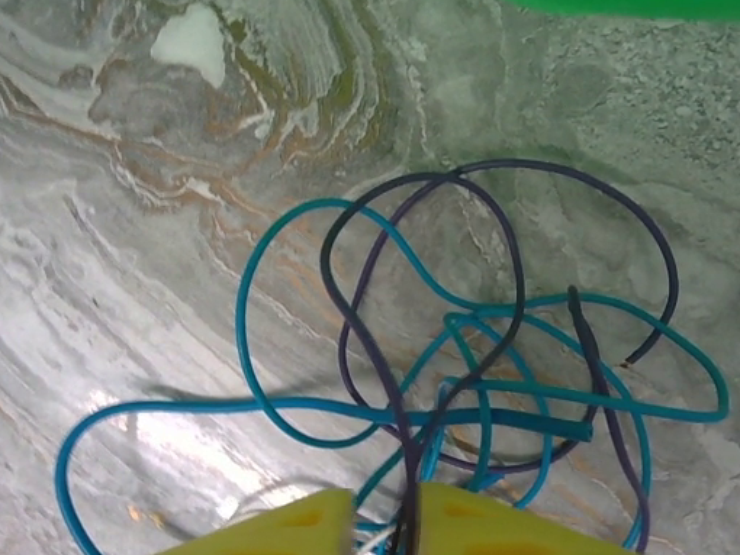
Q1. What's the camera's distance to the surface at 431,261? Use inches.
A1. 5.5

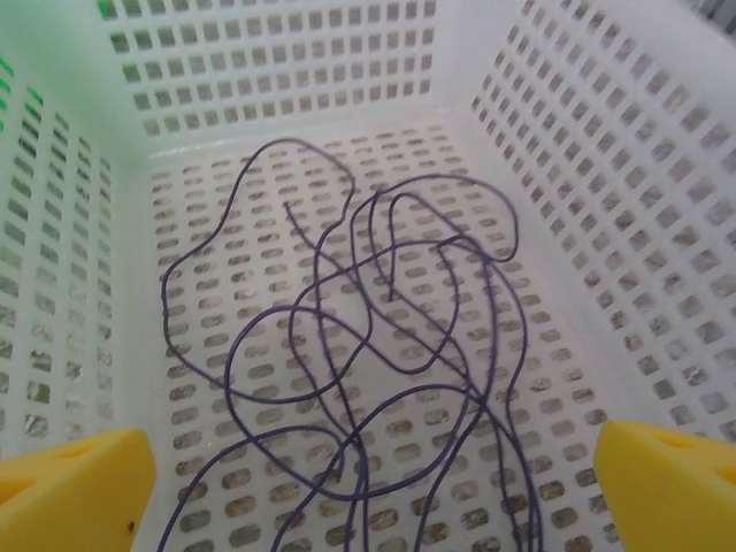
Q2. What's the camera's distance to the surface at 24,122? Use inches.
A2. 6.8

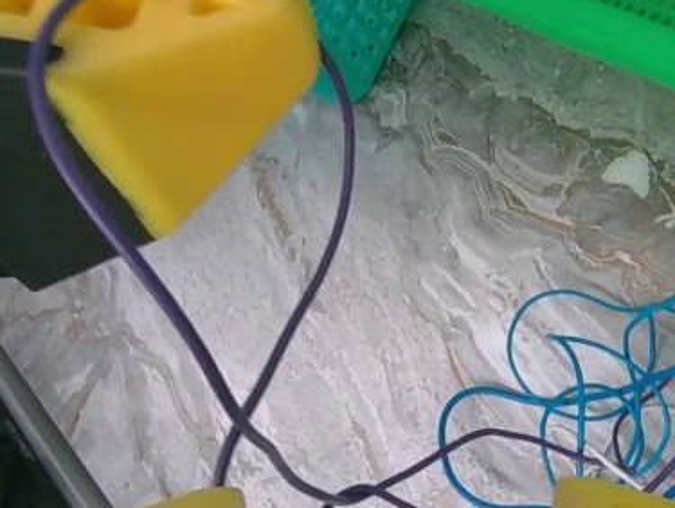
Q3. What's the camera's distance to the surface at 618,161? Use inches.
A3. 11.4

